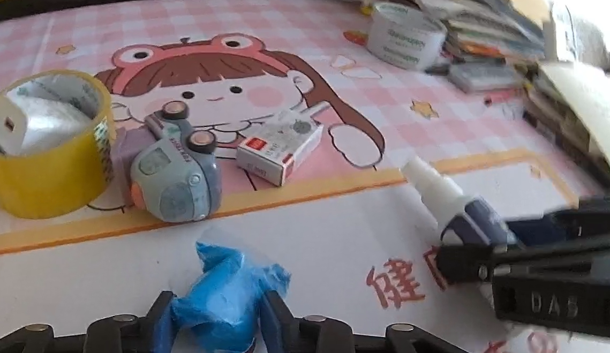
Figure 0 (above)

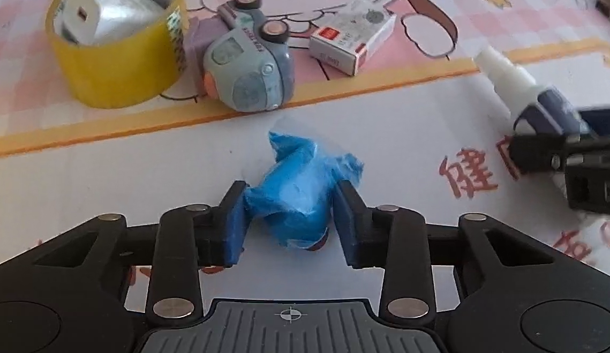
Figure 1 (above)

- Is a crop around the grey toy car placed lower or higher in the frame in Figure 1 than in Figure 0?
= higher
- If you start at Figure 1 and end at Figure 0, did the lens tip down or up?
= up
